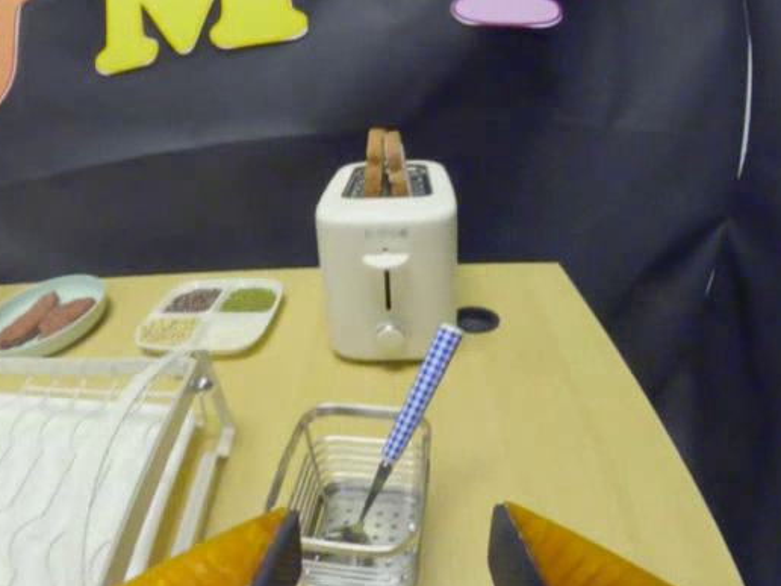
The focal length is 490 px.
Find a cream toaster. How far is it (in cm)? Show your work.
Location: (385, 235)
Edge pixels: (320, 260), (456, 260)
Span in the image = 456 - 320 = 136 px
Actual span ~ 11.3 cm
Depth = focal length * actual span / span in the image = 490 * 11.3 / 136 = 40.7 cm
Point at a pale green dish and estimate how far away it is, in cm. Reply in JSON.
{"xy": [76, 285], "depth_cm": 59.8}
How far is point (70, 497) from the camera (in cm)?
28.6
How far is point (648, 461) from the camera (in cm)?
33.2
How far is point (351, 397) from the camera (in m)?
0.414
